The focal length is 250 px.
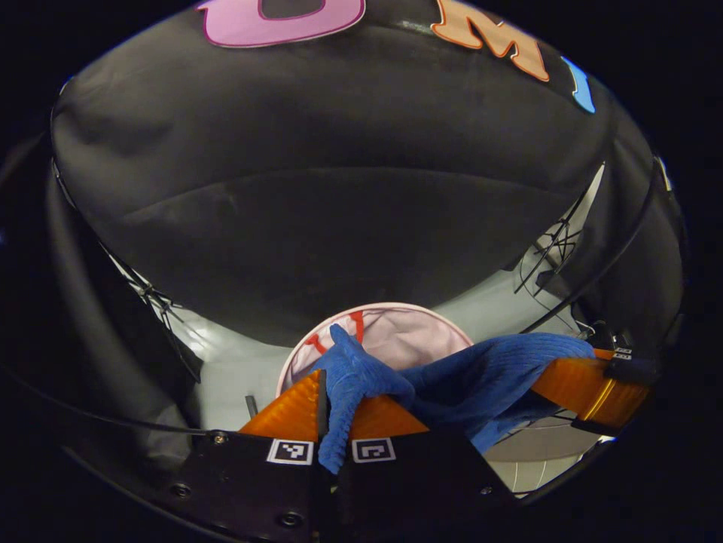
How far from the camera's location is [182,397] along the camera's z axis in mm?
538

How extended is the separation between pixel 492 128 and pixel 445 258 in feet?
1.230

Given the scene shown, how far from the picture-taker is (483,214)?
487mm

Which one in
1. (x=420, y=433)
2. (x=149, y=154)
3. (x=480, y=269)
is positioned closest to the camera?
(x=420, y=433)

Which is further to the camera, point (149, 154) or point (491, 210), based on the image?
point (491, 210)

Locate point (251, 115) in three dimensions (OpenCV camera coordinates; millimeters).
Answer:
(-146, -259, 250)

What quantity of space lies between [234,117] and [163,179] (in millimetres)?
168

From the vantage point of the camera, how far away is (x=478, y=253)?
618mm

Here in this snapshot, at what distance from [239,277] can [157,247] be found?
0.204 metres

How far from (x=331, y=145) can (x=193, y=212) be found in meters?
0.270

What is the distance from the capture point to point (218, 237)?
392mm

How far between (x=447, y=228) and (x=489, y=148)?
22.1cm

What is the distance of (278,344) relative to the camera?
32.05 inches

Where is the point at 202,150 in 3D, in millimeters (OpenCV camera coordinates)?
(-233, -214, 263)

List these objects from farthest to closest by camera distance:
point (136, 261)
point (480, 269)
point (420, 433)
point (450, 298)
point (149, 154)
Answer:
point (450, 298) → point (480, 269) → point (136, 261) → point (149, 154) → point (420, 433)

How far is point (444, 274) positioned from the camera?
25.62 inches

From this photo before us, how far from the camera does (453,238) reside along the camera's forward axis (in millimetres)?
534

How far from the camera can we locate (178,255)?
387 millimetres

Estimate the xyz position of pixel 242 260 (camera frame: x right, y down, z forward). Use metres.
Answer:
(-0.244, -0.027, 0.454)

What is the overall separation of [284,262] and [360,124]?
343 mm

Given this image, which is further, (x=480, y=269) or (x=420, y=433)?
(x=480, y=269)

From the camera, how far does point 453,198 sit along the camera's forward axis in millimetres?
434

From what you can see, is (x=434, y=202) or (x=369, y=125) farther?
(x=434, y=202)
